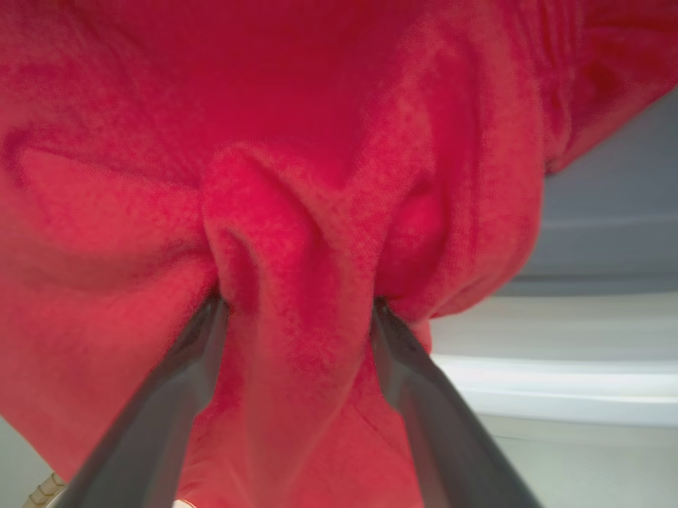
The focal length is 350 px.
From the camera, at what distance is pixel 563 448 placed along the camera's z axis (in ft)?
1.280

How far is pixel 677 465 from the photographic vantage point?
0.429 metres

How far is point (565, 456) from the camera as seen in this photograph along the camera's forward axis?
1.271 ft

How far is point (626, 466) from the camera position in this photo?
16.01 inches

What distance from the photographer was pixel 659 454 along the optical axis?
42.6 cm

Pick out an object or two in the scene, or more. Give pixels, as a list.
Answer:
- clothes (289, 212)
